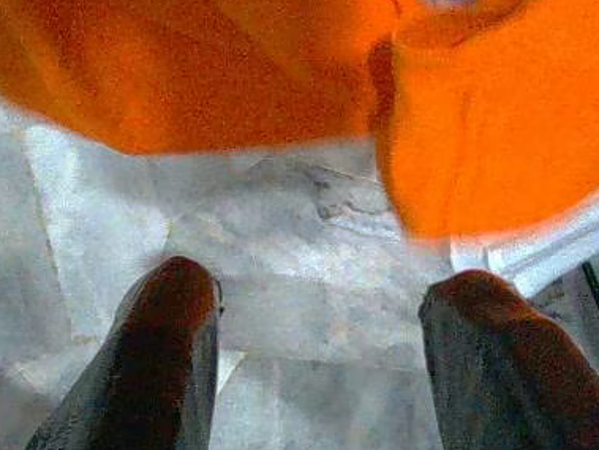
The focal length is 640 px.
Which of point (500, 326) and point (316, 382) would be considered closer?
point (500, 326)

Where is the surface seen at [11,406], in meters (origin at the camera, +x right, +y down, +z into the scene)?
(-0.302, 0.191, 0.647)

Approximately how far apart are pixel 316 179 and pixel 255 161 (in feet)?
0.34

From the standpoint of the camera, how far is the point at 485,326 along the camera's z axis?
0.08 m

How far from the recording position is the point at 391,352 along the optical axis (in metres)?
0.92

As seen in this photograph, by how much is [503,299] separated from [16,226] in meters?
0.71

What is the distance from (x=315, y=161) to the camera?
0.97m

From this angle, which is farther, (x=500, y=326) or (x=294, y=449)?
(x=294, y=449)

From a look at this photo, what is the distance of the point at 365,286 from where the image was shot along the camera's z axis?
0.94 m

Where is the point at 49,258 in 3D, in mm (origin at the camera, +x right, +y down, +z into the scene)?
(-285, 38, 719)

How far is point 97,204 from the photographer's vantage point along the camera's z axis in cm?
77.1

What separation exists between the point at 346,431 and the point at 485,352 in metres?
0.81

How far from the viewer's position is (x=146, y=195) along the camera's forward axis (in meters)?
0.81

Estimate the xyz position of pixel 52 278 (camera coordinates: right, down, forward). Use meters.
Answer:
(-0.280, 0.061, 0.714)

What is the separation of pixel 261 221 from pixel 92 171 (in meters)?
0.23

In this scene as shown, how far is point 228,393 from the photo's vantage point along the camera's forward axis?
30.43 inches

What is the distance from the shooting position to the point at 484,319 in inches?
3.22

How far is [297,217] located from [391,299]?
18.9 cm

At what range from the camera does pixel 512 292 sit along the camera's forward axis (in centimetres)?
9.0

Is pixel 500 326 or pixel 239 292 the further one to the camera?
pixel 239 292

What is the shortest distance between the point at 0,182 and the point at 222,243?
27.7cm
